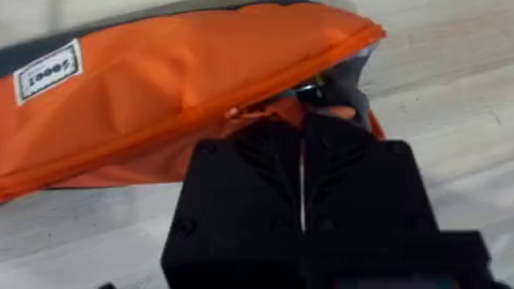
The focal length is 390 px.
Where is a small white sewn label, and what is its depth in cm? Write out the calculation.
Location: (42, 75)
Endpoints: (14, 89), (80, 54)
Size in the image = √((80 − 14)² + (89 − 54)²) = 75 px
Physical size ≈ 4.1 cm
Depth = focal length × physical size ÷ size in the image = 390 × 4.1 ÷ 75 = 21.3 cm
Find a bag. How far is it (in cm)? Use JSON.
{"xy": [89, 105], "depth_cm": 19.3}
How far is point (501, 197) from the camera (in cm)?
34.5
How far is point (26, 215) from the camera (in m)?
0.25
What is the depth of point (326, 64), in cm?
19.3
